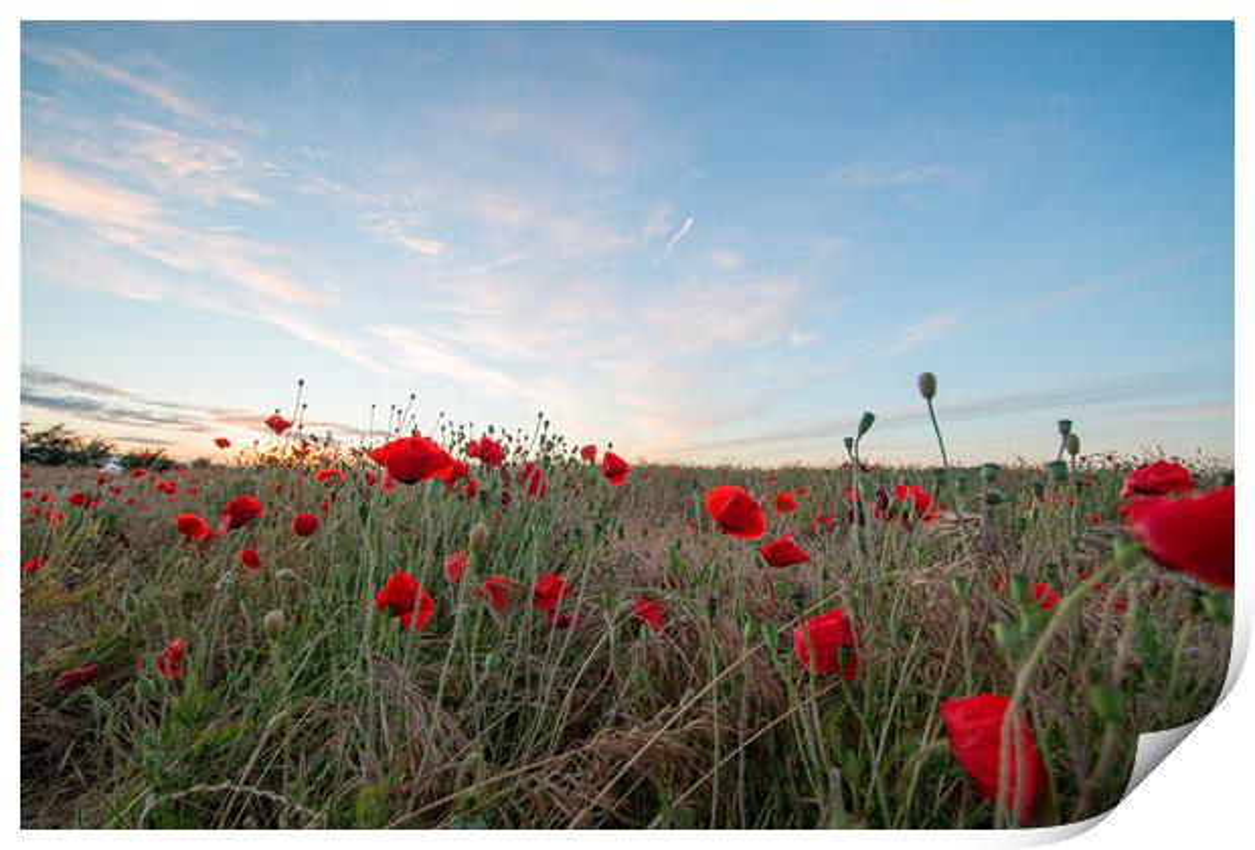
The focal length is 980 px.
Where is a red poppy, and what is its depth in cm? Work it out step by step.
Pixel: (988, 751)
Opposite edges: (960, 699), (1031, 814)
Size in the image = sqrt((1031 - 960)^2 + (814 - 699)^2) = 135 px
True size: about 7.0 cm
Distance from the camera = focal length * true size / size in the image = 980 * 7.0 / 135 = 50.8 cm
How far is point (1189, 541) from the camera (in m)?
0.433
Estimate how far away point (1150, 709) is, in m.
0.587
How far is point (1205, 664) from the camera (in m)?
0.615
